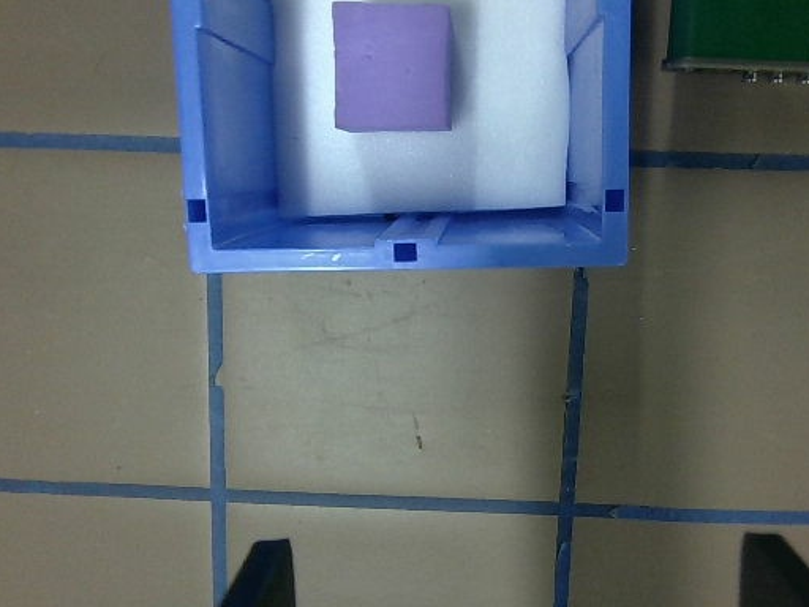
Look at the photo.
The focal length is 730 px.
**Question:** Let me know whether the purple block located at [392, 46] exceeds 8 centimetres in width. (Y/N)
**Answer:** N.

**Question:** What depth would a depth sensor at the camera report for the purple block located at [392, 46]?
**Answer:** Approx. 36.2 centimetres.

